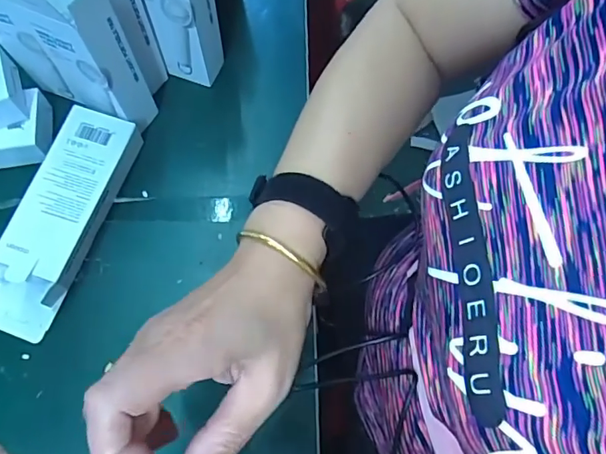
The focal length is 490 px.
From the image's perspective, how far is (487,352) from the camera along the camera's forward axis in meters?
0.21

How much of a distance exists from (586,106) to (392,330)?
24.2 centimetres

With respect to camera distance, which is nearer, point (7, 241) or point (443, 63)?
point (443, 63)

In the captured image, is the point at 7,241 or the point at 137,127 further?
the point at 137,127

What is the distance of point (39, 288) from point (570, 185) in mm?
406

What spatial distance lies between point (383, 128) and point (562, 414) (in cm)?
20.3

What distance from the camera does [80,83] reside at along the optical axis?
0.44 m

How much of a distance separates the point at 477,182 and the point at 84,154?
0.35 metres

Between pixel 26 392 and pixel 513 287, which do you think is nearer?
pixel 513 287

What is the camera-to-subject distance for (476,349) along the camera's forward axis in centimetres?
21.6

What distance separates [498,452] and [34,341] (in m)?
0.37

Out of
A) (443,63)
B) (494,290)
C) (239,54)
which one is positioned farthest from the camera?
(239,54)

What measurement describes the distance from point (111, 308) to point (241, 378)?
0.755 feet

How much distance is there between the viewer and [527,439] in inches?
7.53

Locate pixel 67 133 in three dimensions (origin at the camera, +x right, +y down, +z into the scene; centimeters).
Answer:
(-22.3, -8.9, 44.0)

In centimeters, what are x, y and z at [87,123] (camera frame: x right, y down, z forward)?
(-20.5, -9.8, 44.4)

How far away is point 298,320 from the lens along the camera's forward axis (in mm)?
270

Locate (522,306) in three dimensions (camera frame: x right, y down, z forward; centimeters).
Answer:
(8.4, 3.0, 20.3)

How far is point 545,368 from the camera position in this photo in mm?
190

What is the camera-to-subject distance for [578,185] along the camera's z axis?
192 millimetres

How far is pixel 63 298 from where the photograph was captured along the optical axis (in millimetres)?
424

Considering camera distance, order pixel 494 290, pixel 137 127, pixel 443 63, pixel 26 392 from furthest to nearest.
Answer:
pixel 137 127 > pixel 26 392 > pixel 443 63 > pixel 494 290

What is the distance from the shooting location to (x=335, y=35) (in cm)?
114.1
